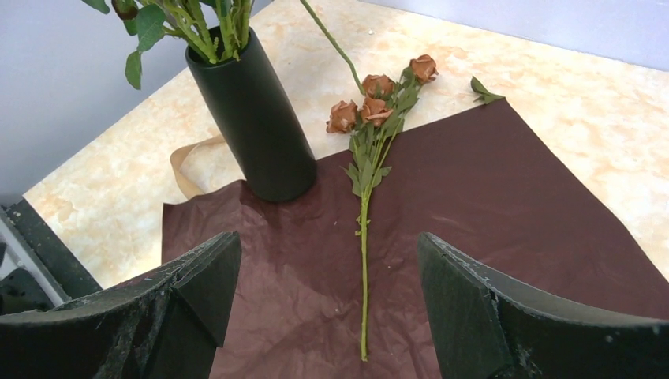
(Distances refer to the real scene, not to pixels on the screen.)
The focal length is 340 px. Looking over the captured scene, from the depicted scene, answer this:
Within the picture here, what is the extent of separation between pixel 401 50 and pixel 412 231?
0.364m

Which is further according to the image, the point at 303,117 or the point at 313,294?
the point at 303,117

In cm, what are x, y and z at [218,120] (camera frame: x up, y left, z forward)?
(7.6, 12.4, 36.2)

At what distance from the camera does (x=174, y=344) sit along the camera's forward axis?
0.088m

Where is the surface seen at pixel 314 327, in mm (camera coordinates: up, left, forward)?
(-146, 22, 368)

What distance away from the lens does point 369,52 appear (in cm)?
62.4

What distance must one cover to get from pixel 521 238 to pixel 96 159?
662mm

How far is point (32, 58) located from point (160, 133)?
21.6 centimetres

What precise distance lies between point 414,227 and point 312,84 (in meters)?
0.325

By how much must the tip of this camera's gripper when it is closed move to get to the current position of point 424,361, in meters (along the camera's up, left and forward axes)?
(-0.146, -0.092, 0.185)

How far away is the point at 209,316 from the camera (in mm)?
111

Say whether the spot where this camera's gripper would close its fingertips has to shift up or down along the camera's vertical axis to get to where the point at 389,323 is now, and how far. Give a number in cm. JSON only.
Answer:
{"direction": "down", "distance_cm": 11.8}

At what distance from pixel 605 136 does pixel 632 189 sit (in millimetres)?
84

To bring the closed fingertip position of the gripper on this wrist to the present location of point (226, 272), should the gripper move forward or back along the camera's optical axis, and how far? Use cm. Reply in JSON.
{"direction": "back", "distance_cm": 2.2}

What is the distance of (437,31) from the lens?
62.5 cm

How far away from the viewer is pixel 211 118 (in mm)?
591

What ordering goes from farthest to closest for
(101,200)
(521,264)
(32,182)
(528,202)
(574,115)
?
(32,182) → (101,200) → (574,115) → (528,202) → (521,264)

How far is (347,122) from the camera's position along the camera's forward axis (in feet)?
1.618

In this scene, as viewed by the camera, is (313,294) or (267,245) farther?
(267,245)

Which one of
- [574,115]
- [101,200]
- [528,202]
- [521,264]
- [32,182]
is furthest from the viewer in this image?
[32,182]

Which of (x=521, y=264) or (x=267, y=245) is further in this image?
(x=267, y=245)

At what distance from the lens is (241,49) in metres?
0.309

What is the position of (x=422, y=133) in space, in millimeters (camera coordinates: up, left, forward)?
(86, -128, 498)

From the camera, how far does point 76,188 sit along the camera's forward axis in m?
0.548

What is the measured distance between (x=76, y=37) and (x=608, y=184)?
0.823 meters

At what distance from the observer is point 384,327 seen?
35.7cm

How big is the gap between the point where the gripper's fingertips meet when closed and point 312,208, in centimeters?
30.6
